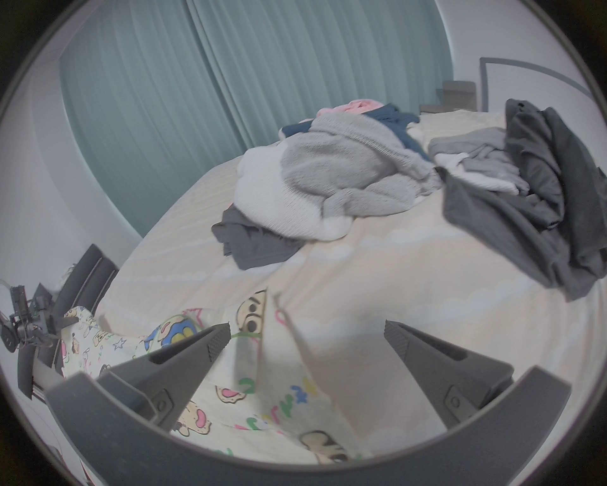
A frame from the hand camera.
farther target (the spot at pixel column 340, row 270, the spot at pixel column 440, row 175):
spot at pixel column 440, row 175
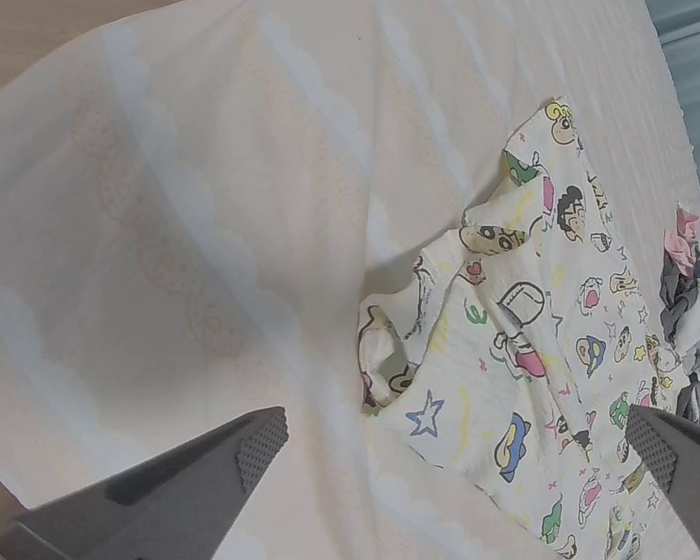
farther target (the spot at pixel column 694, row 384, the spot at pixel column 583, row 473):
spot at pixel column 694, row 384
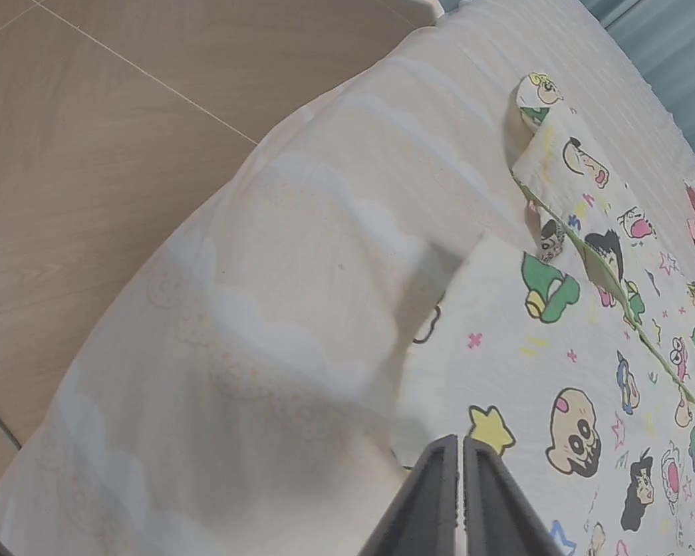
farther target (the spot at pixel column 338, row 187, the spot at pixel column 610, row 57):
spot at pixel column 610, row 57
